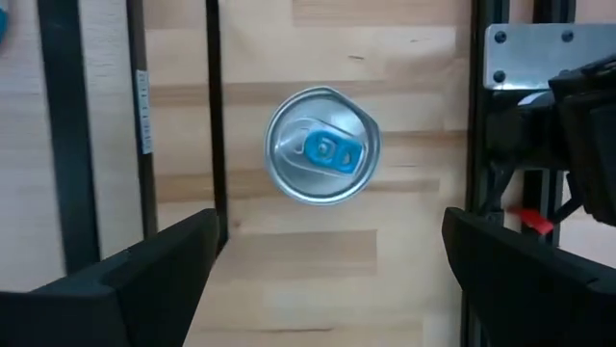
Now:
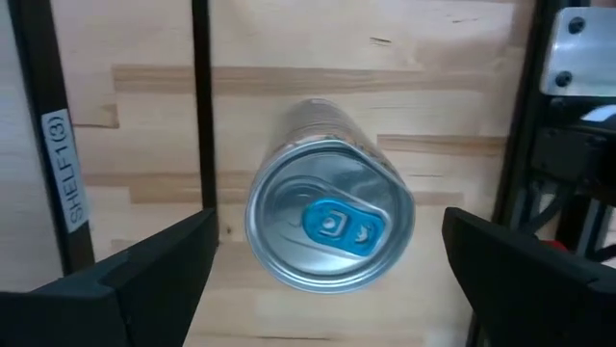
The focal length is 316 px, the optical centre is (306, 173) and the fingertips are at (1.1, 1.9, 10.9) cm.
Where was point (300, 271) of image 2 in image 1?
[305, 193]
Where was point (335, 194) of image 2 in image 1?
[325, 127]
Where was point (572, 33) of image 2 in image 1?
[498, 42]
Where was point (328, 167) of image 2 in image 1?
[320, 107]
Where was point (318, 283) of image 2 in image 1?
[318, 200]
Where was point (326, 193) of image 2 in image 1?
[319, 126]
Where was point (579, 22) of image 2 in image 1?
[502, 34]
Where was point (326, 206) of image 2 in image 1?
[320, 134]
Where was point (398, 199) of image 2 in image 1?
[369, 129]
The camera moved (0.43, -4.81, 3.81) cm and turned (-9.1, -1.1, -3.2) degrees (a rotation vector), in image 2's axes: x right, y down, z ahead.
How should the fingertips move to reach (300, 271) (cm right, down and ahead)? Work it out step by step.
In image 1: (305, 193)
Lens distortion: small
Without the rotation = (305, 193) rotated by (9.1, 1.1, 3.2) degrees = (311, 143)
Disparity in y = 143 - 271 = -128 px
Pixels from centre = 143 - 173 = -30 px
Depth = (focal length × move down - pixels from centre × move ahead) / disparity = (316 × (-4.81) - (-30) × 3.81) / (-128) = (-1519.96 - (-114.3)) / (-128) = -1405.66 / (-128) = 11.0 cm
Right of the camera = (x - centre x) × depth / focal length = (300 - 306) × 11.0 / 316 = -0.2 cm
Down from the camera = (y - centre y) × depth / focal length = (271 - 173) × 11.0 / 316 = 3.4 cm
Offset = (right, down, depth) - fingertips = (-0.2, 3.4, 11.0) - (1.1, 1.9, 10.9) = (-1.3, 1.5, 0.1) cm
Between the fingers? maybe
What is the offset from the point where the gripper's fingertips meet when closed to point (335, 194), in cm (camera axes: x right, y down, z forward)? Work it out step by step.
In image 1: (325, 127)
Lens distortion: small
Without the rotation = (325, 127) rotated by (9.1, 1.1, 3.2) degrees = (336, 75)
Disparity in y = 75 - 194 = -119 px
Pixels from centre = 75 - 173 = -98 px
Depth = (focal length × move down - pixels from centre × move ahead) / disparity = (316 × (-4.81) - (-98) × 3.81) / (-119) = (-1519.96 - (-373.38)) / (-119) = -1146.58 / (-119) = 9.6 cm
Right of the camera = (x - centre x) × depth / focal length = (335 - 306) × 9.6 / 316 = 0.9 cm
Down from the camera = (y - centre y) × depth / focal length = (194 - 173) × 9.6 / 316 = 0.6 cm
Offset = (right, down, depth) - fingertips = (0.9, 0.6, 9.6) - (1.1, 1.9, 10.9) = (-0.2, -1.3, -1.3) cm
Between the fingers? maybe
